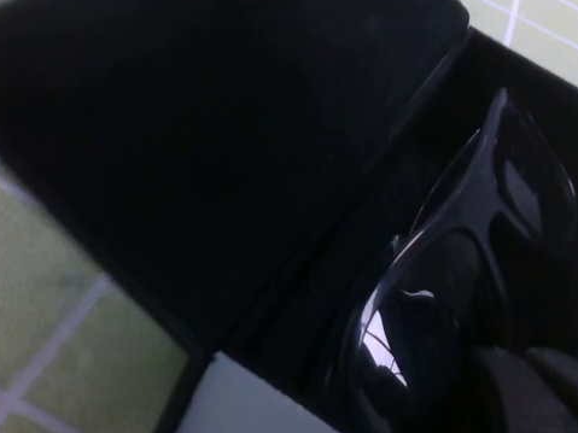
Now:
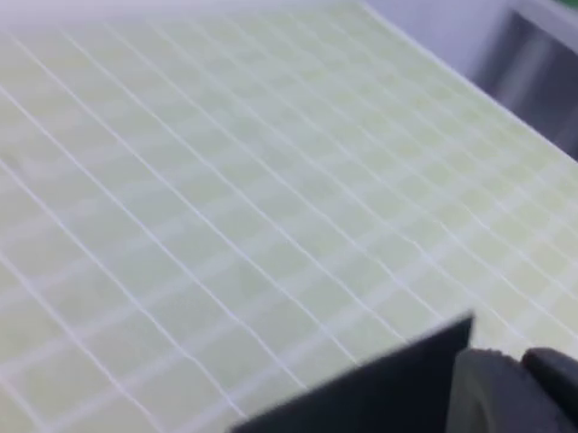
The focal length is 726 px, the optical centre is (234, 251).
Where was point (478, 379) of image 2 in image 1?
on the gripper
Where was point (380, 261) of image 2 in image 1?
out of view
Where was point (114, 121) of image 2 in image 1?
out of view
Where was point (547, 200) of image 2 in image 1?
out of view
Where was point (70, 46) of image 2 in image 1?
out of view
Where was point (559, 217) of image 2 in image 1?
out of view
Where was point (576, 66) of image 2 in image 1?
out of view
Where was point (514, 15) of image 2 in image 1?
out of view
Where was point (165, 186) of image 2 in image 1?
out of view
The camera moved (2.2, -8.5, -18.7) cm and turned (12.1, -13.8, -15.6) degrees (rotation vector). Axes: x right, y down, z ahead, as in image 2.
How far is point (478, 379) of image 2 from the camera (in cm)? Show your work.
Same point in image 1: it moves with the camera, so can't triangulate
Depth ≈ 10.1 cm
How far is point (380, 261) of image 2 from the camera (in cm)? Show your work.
Same point in image 1: out of view, so can't triangulate
Depth ≈ 53.8 cm
